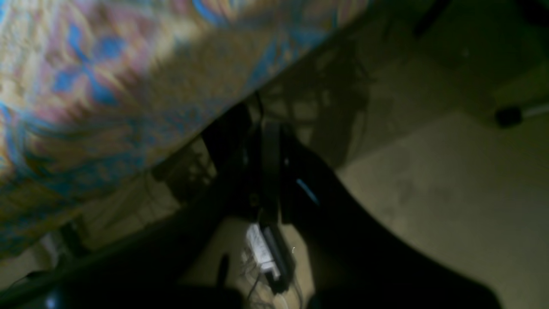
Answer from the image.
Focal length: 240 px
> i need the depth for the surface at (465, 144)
about 67.4 cm
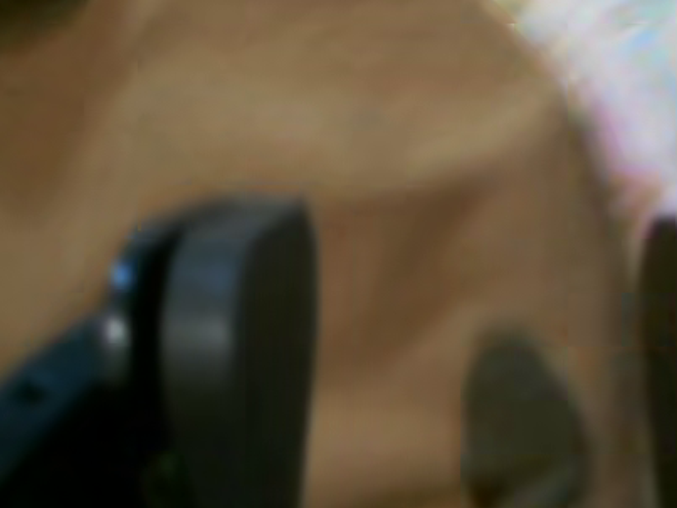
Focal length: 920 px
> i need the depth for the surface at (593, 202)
about 18.9 cm
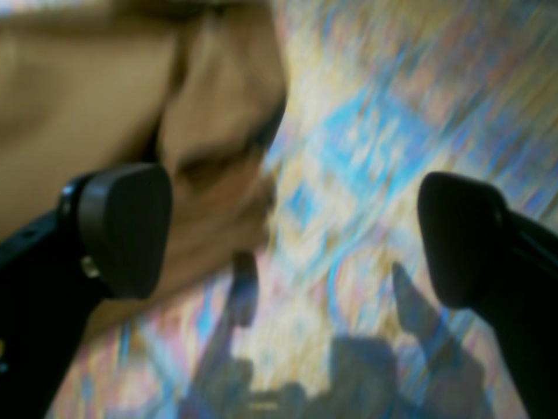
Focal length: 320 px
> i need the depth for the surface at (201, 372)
about 19.5 cm
